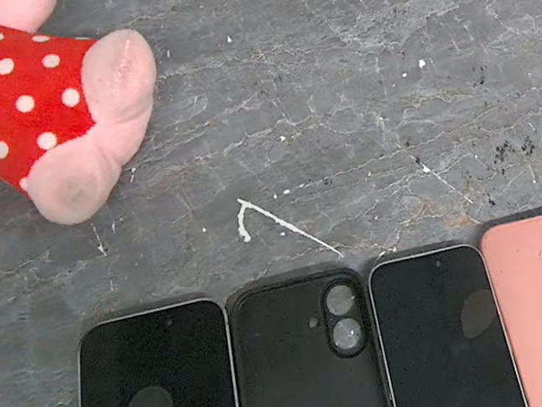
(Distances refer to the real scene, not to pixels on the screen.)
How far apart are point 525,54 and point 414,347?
0.718ft

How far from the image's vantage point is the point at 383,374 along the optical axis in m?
0.30

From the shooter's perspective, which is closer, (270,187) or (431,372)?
(431,372)

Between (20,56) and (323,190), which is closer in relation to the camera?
(20,56)

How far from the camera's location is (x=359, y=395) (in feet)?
0.99

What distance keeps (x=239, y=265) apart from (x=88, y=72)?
0.12 m

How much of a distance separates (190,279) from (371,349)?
105 millimetres

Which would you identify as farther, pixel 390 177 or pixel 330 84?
pixel 330 84

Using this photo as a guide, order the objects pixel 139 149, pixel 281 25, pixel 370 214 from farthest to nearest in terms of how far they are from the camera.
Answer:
pixel 281 25, pixel 139 149, pixel 370 214

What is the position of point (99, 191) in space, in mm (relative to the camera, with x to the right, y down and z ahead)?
(-80, -7, 312)

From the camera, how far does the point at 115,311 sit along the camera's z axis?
1.086ft

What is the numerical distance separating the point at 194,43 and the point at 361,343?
214mm

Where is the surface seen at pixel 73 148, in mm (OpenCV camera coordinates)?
(-92, -27, 310)

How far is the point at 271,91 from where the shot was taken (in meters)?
0.38

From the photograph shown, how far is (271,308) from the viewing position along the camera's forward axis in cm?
32.4

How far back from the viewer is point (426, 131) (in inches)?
14.24

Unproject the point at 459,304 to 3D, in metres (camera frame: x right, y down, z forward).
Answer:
(0.109, 0.054, 0.314)

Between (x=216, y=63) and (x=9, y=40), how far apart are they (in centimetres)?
11.6

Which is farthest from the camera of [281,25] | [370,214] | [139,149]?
[281,25]

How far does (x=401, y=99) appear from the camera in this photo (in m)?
0.37

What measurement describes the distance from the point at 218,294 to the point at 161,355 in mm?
40

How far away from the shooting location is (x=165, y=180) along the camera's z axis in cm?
35.8

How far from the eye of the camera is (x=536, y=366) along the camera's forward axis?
30.2cm
